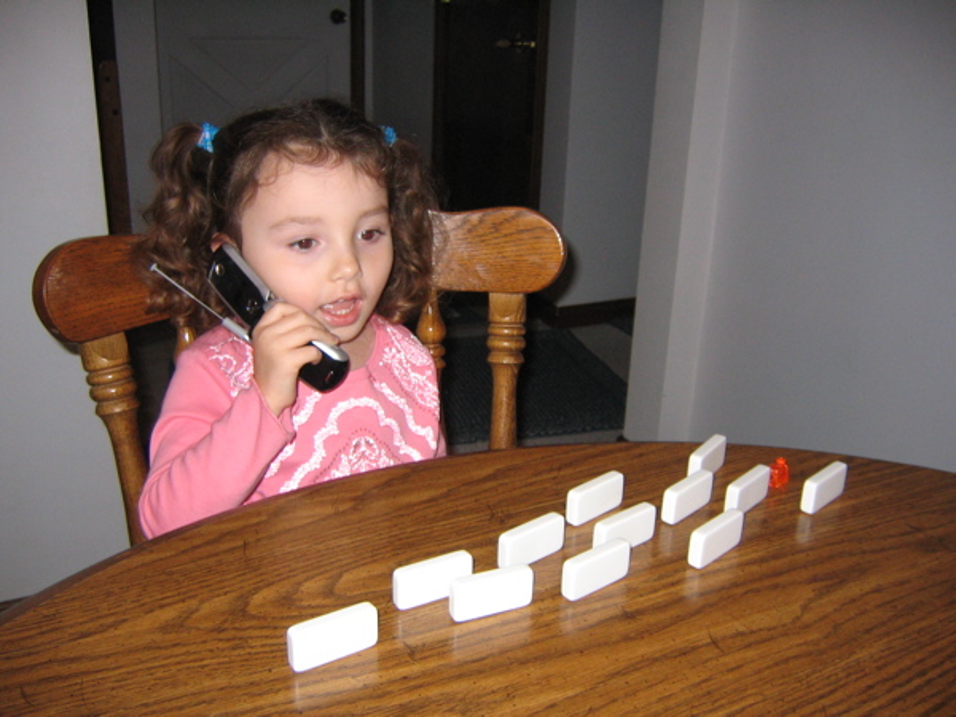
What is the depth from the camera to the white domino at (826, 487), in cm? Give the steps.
Edges: (799, 505), (847, 471)
Actual size across the view: about 5.2 cm
Apparent size = sqrt((847 - 799)^2 + (505 - 471)^2) = 59 px
Focal length: about 790 px
Depth = focal length * actual size / apparent size = 790 * 5.2 / 59 = 69.6 cm
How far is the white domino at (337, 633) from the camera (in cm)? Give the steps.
Edges: (286, 652), (378, 622)
Actual size across the view: about 6.1 cm
Apparent size = sqrt((378 - 286)^2 + (652 - 622)^2) = 97 px
Depth = focal length * actual size / apparent size = 790 * 6.1 / 97 = 49.7 cm
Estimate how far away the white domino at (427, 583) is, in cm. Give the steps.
Edges: (392, 592), (473, 567)
Actual size across the view: about 5.9 cm
Apparent size = sqrt((473 - 392)^2 + (592 - 567)^2) = 85 px
Depth = focal length * actual size / apparent size = 790 * 5.9 / 85 = 54.8 cm
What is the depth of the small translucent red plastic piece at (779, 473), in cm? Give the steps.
Edges: (781, 457), (779, 489)
Actual size across the view: about 3.1 cm
Apparent size = sqrt((781 - 779)^2 + (489 - 457)^2) = 32 px
Depth = focal length * actual size / apparent size = 790 * 3.1 / 32 = 76.5 cm
